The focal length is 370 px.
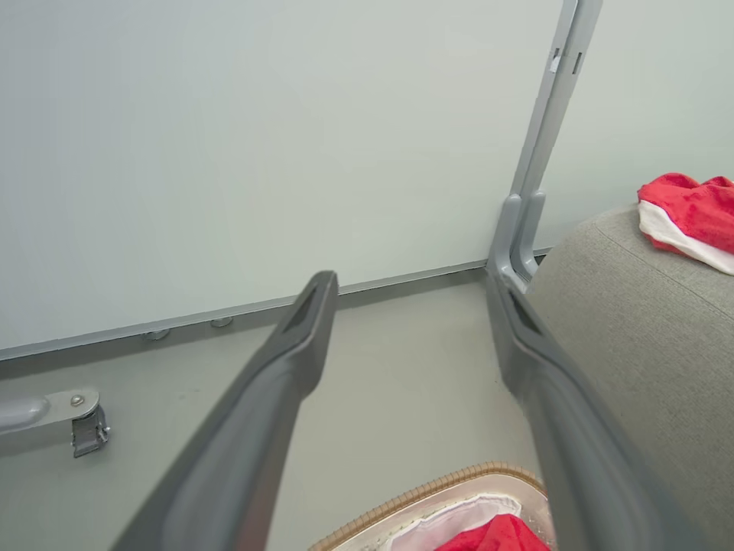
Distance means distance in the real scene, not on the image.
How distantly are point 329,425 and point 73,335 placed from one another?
434mm

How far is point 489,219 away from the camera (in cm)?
75.8

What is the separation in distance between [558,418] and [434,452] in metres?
0.546

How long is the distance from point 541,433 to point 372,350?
64.8 centimetres

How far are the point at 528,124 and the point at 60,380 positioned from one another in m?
0.933

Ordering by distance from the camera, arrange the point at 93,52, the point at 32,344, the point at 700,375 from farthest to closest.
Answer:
the point at 32,344 → the point at 93,52 → the point at 700,375

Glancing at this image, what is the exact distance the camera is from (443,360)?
69.7cm

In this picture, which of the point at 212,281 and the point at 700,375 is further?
the point at 212,281

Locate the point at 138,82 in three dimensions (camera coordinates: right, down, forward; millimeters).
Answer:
(-266, -227, 453)

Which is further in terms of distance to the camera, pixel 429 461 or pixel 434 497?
pixel 429 461

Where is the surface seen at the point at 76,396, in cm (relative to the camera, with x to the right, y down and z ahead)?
(-40.7, 17.0, 53.3)

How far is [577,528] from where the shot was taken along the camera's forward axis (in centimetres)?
5.6

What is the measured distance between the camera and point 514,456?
54.5cm

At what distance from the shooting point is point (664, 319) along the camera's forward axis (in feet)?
1.188

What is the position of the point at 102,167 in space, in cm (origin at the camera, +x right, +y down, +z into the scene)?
(-33.3, -13.7, 49.1)

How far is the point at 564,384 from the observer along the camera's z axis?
73 mm

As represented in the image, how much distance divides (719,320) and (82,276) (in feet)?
2.638

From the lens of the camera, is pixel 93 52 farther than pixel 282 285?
No

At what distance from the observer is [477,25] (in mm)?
533

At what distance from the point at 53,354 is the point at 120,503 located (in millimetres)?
336

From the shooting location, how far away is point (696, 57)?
677mm

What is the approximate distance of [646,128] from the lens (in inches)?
29.45

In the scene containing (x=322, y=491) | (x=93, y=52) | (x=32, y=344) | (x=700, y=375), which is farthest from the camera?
(x=32, y=344)
